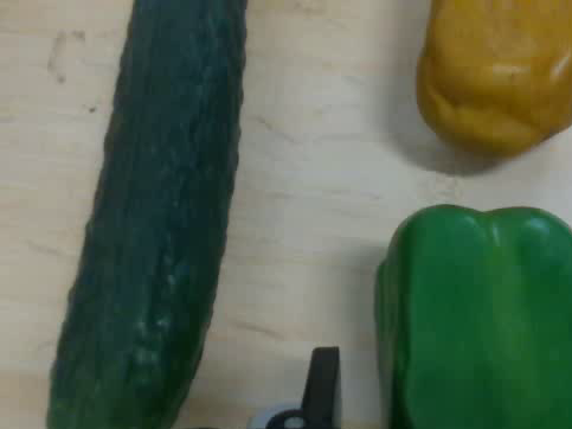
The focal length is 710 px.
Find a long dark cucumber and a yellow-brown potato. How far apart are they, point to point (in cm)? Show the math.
Long dark cucumber: at (155, 260), depth ≈ 19.8 cm
Yellow-brown potato: at (507, 71), depth ≈ 21.1 cm
Offset in the image plane ≈ 11.4 cm
Depth offset = 21.1 − 19.8 = 1.3 cm
Straight-line distance = √(offset in the image plane² + depth offset²) = √(11.4² + 1.3²) = 11.5 cm
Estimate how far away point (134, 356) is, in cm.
19.0
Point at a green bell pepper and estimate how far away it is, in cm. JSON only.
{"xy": [509, 343], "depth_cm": 18.0}
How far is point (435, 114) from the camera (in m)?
0.225
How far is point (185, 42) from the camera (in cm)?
21.6
